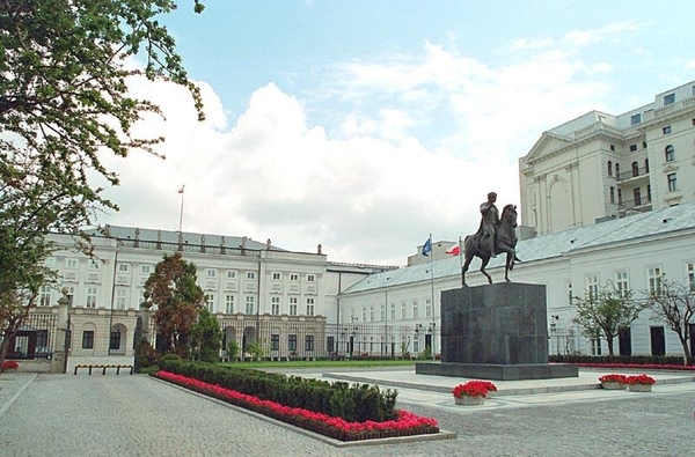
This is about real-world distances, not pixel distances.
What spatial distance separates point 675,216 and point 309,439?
36.0 m

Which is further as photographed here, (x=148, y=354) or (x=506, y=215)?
(x=148, y=354)

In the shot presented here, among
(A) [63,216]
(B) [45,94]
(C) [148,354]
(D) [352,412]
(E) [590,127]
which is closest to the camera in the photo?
(B) [45,94]

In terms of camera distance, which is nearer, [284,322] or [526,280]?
[526,280]

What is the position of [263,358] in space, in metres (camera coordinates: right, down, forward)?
(-7.28, 11.24, 54.22)

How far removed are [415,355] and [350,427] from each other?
50.6 meters

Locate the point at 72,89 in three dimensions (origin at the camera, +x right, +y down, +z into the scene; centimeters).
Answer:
(-374, -189, 852)

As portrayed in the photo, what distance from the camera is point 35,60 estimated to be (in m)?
7.56

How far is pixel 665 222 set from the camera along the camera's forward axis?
39.6 meters

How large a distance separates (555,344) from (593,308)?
8605mm

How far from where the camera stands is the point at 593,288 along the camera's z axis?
4253 cm

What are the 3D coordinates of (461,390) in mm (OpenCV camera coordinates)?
(2766, 3931, 15164)

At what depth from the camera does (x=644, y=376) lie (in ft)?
63.5

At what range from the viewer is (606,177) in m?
67.7

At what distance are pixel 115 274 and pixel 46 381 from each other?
50533 mm

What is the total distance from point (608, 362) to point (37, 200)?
3367cm

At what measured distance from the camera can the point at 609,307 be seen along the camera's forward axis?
122ft

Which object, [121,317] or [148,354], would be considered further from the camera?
[121,317]

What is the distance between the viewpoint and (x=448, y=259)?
6512cm

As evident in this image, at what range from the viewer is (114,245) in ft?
241

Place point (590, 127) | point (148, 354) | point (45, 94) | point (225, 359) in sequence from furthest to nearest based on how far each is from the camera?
1. point (590, 127)
2. point (225, 359)
3. point (148, 354)
4. point (45, 94)

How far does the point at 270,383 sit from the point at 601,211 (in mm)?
59959

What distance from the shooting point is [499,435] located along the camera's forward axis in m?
11.1
